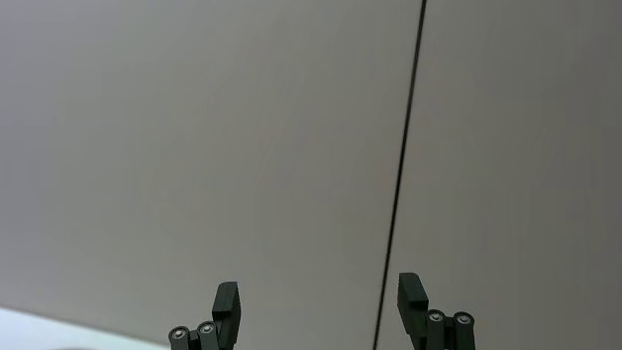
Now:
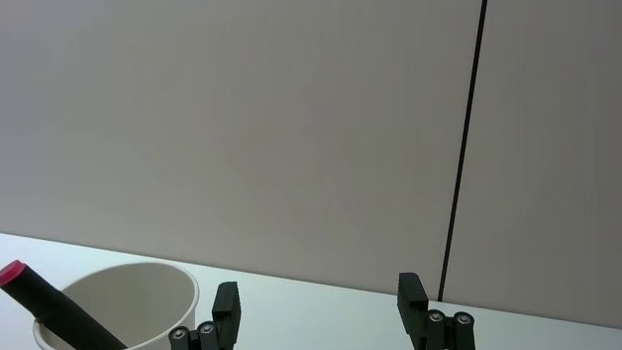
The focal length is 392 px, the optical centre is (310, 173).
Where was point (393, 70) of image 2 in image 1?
[330, 178]
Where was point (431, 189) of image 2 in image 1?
[361, 285]
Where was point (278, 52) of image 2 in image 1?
[232, 152]
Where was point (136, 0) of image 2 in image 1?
[111, 94]
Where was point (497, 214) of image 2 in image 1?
hidden
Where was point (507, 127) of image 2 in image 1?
[426, 236]
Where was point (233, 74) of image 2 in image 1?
[190, 166]
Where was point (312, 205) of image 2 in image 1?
[253, 290]
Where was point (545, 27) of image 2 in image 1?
[454, 156]
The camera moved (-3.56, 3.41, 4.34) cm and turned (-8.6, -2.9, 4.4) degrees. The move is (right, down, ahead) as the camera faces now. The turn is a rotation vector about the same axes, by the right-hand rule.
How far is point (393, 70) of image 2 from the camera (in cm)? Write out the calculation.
In image 1: (330, 178)
Lens distortion: small
Without the rotation = (330, 178) rotated by (8.6, 2.9, -4.4) degrees = (348, 116)
Shift in y = 116 - 70 = 46 px
Pixels from centre = 116 - 173 = -57 px
Depth = (focal length × move down - pixels from centre × move ahead) / shift = (392 × 3.41 - (-57) × 4.34) / 46 = (1336.72 - (-247.38)) / 46 = 1584.1 / 46 = 34.4 cm
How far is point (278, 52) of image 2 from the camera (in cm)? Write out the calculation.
In image 1: (232, 152)
Lens distortion: small
Without the rotation = (232, 152) rotated by (8.6, 2.9, -4.4) degrees = (248, 98)
Shift in y = 98 - 52 = 46 px
Pixels from centre = 98 - 173 = -75 px
Depth = (focal length × move down - pixels from centre × move ahead) / shift = (392 × 3.41 - (-75) × 4.34) / 46 = (1336.72 - (-325.5)) / 46 = 1662.22 / 46 = 36.1 cm
